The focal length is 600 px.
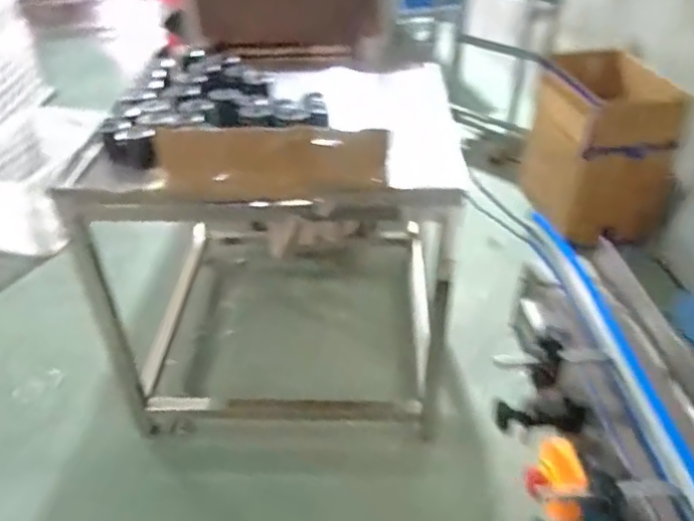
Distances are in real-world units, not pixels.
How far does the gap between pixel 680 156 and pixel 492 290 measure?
2.486 feet

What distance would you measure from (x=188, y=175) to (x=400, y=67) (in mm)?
708

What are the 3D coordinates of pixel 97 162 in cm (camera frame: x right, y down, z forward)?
(-54.0, -21.2, 129.0)

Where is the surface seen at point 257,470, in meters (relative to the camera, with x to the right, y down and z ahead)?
(-0.241, 0.568, 1.616)

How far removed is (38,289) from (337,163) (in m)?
1.34

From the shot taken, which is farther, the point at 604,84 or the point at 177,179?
the point at 604,84

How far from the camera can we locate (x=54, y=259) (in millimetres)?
2001

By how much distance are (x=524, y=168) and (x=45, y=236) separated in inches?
71.25

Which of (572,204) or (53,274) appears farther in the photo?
(572,204)

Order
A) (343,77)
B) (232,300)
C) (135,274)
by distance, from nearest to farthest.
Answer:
(343,77) < (232,300) < (135,274)

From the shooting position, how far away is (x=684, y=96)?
6.230ft

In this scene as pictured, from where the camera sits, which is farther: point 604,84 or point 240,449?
point 604,84

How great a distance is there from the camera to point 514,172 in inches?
103.72

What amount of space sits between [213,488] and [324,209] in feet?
2.92

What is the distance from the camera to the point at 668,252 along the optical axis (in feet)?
6.56

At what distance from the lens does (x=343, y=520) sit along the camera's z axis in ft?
5.12

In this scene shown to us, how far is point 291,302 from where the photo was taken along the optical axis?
1.87m

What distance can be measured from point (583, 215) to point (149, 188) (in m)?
1.64

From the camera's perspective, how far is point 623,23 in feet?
7.42

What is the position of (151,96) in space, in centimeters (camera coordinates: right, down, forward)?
(-45.4, -38.2, 138.5)

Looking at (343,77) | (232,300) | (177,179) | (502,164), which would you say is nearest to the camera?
(177,179)

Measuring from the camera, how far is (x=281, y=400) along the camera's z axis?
1747 mm

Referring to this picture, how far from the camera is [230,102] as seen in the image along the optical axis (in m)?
1.35
